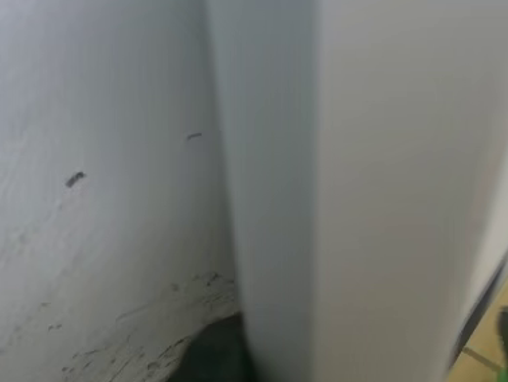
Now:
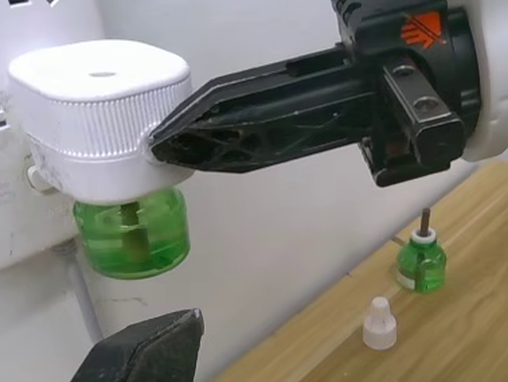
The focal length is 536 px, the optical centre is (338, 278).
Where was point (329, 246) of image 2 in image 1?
hidden
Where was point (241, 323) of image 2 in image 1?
out of view
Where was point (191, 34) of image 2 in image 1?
hidden
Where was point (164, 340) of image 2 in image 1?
on the gripper
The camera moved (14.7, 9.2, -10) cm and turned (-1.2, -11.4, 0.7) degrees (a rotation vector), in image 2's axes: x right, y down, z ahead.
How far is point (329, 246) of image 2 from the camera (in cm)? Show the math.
Same point in image 1: hidden, so can't triangulate
Depth ≈ 47.2 cm
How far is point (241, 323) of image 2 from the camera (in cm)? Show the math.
Same point in image 1: out of view, so can't triangulate
Depth ≈ 41.7 cm
